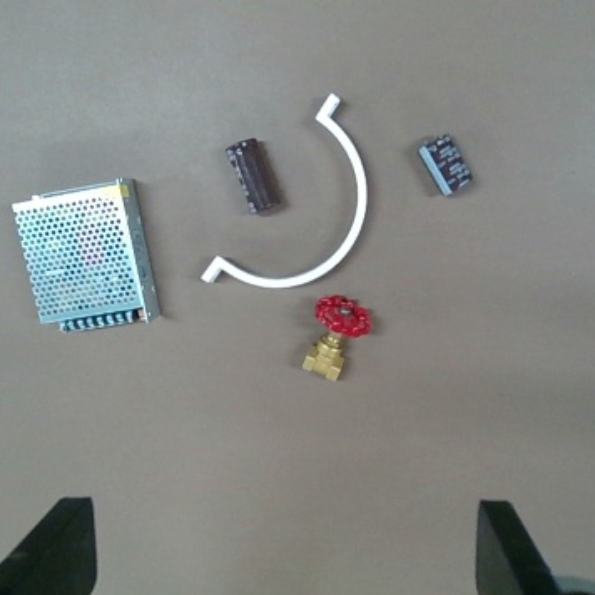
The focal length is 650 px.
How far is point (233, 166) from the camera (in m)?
0.56
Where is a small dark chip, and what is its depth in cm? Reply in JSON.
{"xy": [442, 157], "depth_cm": 54.5}
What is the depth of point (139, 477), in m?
0.64
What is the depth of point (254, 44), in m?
0.56
